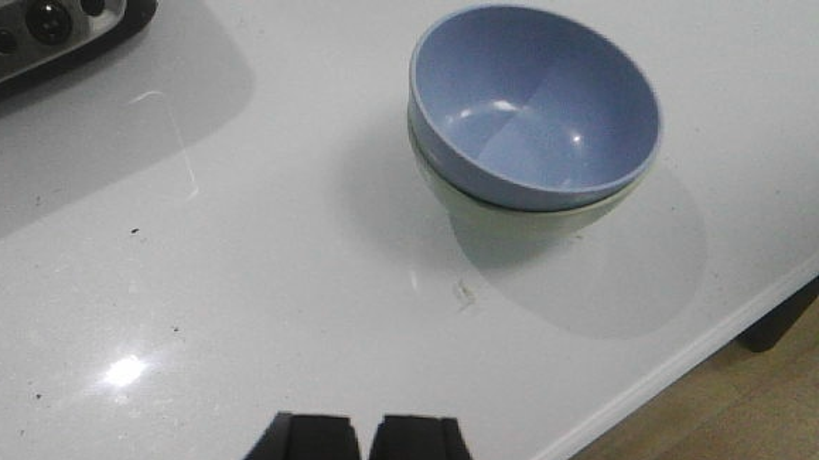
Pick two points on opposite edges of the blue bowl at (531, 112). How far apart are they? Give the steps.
True size ≈ 13.4 cm
Edges: (409, 108), (658, 108)
Apparent size = 658 - 409 = 249 px
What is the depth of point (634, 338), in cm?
36.7
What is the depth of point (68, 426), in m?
0.359
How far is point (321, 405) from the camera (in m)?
0.358
